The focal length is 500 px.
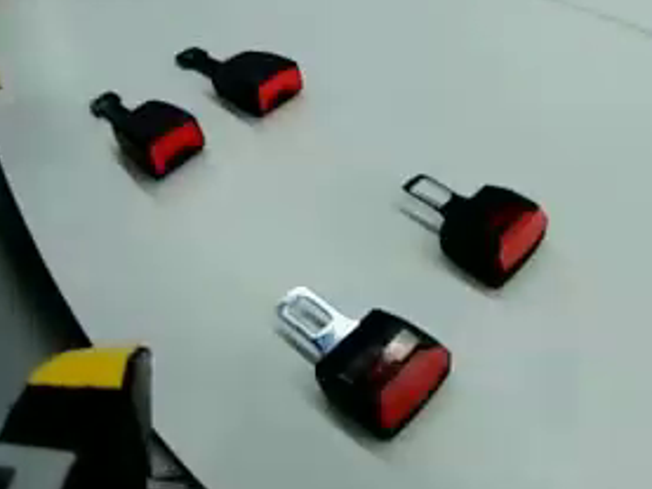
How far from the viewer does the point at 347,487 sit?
0.207 m

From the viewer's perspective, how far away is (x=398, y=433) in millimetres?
219

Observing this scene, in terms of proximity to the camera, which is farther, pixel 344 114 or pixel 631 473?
pixel 344 114

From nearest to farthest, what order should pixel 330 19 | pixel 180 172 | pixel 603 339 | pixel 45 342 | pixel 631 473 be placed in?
pixel 631 473
pixel 603 339
pixel 45 342
pixel 180 172
pixel 330 19

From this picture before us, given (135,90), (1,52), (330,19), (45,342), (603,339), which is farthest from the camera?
(1,52)

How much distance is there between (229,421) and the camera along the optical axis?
23.2 cm

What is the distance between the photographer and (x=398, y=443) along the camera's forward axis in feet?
0.713

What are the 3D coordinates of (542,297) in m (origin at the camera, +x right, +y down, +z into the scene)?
(0.116, 0.033, 0.254)

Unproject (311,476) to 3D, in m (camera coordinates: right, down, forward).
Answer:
(-0.010, 0.107, 0.212)

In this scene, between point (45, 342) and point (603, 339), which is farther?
point (45, 342)

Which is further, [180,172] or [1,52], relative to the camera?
[1,52]

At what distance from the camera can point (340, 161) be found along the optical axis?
0.342 meters

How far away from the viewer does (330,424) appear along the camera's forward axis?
0.745 feet

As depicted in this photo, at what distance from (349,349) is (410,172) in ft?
0.494

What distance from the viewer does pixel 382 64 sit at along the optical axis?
420 millimetres

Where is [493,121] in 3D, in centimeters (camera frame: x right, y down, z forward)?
(12.6, -9.2, 35.3)

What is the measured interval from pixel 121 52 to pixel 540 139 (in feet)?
1.450

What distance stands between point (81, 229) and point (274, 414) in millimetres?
193

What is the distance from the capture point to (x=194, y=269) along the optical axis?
0.294 meters

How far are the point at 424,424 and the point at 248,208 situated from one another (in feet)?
0.575

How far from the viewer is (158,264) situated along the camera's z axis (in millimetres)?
299

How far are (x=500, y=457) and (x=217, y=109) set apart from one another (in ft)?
1.084

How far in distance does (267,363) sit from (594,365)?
0.543 feet
